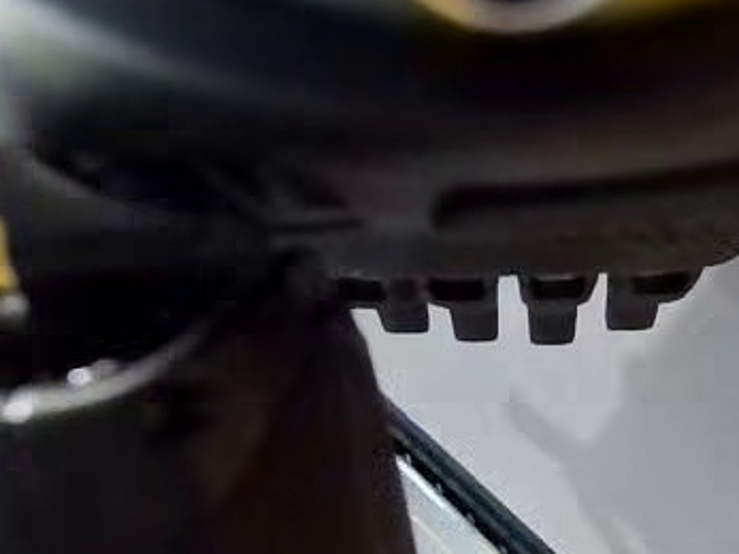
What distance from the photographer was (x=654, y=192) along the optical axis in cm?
6.1

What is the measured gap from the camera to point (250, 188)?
0.205ft

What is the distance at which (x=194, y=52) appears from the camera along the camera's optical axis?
56mm

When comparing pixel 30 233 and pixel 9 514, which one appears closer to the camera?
pixel 9 514

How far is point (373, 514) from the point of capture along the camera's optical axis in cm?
6.2

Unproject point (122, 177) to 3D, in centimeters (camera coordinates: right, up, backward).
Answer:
(-2.2, 0.9, -6.4)

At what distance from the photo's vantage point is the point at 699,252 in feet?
0.254

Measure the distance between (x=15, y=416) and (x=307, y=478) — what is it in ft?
0.071

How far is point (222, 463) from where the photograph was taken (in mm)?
47

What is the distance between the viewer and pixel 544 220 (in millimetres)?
65

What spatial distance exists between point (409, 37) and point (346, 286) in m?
0.062

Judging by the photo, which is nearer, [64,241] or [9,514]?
[9,514]

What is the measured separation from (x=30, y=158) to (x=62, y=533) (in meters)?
0.036

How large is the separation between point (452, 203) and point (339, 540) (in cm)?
3.4

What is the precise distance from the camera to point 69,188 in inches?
2.54

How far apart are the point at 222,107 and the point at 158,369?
0.022 metres

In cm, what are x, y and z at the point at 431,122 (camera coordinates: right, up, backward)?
(0.5, 1.2, -5.4)

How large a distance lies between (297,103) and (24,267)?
0.031 m

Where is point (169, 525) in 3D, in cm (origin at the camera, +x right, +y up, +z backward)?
(-1.4, -1.8, -4.6)

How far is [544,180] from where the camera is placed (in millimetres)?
60
